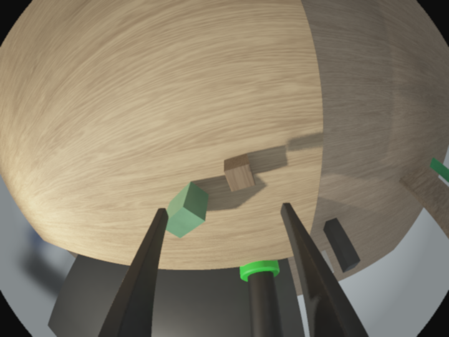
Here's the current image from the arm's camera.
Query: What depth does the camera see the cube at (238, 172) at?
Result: It's roughly 15.2 cm from the lens.
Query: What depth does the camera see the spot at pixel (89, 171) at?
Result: It's roughly 18.4 cm from the lens.
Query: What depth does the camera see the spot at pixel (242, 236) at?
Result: It's roughly 24.5 cm from the lens.
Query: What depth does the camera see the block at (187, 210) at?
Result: It's roughly 15.3 cm from the lens.
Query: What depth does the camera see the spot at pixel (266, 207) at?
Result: It's roughly 21.1 cm from the lens.
